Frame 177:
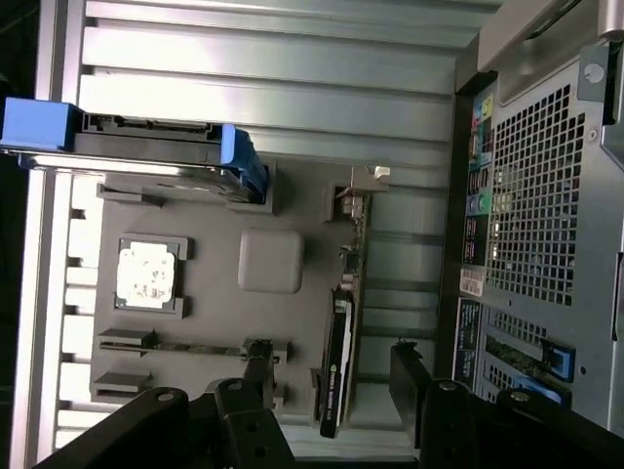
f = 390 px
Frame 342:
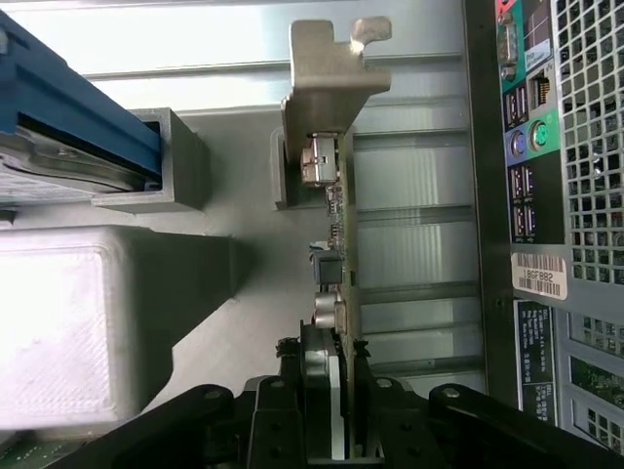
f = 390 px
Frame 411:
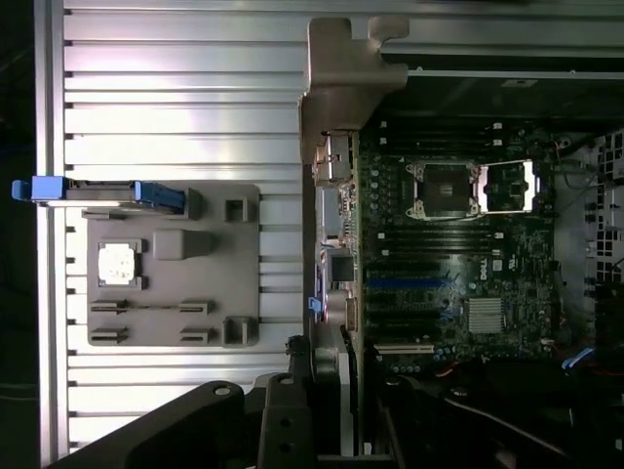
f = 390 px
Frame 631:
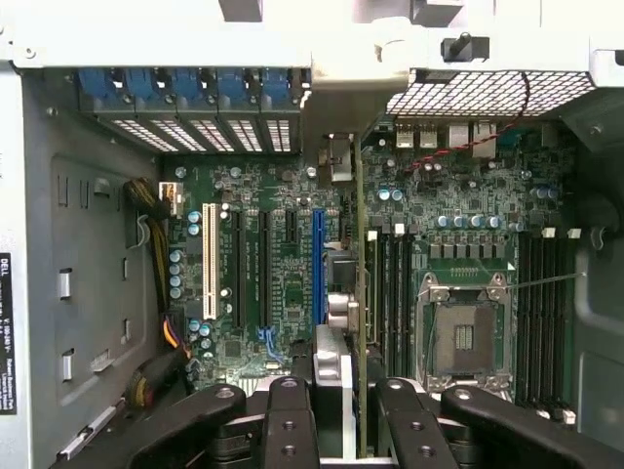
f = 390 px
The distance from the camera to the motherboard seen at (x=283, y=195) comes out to 29.7 cm.
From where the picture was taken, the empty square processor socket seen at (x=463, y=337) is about 30.3 cm away.
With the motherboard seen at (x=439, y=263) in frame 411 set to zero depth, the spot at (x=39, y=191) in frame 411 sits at -15.1 cm.
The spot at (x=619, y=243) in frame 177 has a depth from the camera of 15.4 cm.
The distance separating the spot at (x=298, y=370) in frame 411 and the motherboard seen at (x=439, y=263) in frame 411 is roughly 40.0 cm.
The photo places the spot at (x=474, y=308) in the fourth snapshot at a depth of 30.2 cm.
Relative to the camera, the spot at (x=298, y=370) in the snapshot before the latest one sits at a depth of 12.1 cm.
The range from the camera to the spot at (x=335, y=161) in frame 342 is 12.2 cm.
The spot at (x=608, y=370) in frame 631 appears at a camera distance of 27.6 cm.
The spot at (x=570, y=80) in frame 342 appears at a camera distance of 13.9 cm.
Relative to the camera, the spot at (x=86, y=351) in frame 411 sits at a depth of 49.7 cm.
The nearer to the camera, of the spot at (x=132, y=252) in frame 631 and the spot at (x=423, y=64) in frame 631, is the spot at (x=423, y=64) in frame 631.
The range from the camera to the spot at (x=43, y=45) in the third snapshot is 49.3 cm.
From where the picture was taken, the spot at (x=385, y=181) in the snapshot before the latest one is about 48.2 cm away.
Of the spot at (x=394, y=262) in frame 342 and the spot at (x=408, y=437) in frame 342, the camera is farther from the spot at (x=394, y=262) in frame 342.
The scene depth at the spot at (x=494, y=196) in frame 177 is 26.0 cm.
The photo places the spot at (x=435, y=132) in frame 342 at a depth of 20.1 cm.
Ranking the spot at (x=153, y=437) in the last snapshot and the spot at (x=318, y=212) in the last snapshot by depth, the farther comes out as the spot at (x=318, y=212) in the last snapshot.
